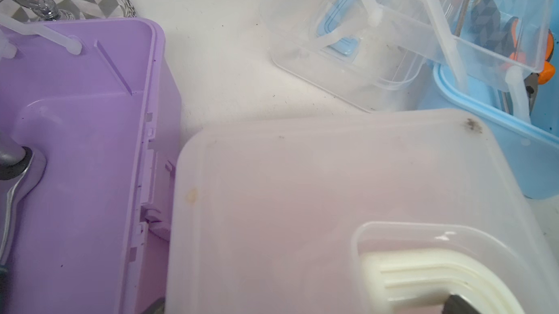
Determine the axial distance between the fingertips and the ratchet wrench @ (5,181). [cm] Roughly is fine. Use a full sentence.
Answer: To be level with the ratchet wrench @ (5,181), the gripper must still advance 11 centimetres.
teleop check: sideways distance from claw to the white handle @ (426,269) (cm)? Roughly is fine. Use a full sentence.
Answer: The left/right displacement of the white handle @ (426,269) relative to the tool tip is 4 centimetres right.
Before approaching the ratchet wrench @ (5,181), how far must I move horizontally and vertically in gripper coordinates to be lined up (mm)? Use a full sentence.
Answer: In the end effector's frame, pointing the fingers straight at the ratchet wrench @ (5,181) calls for a shift of 221 millimetres left and 30 millimetres down.
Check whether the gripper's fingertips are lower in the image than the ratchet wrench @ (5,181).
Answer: Yes.
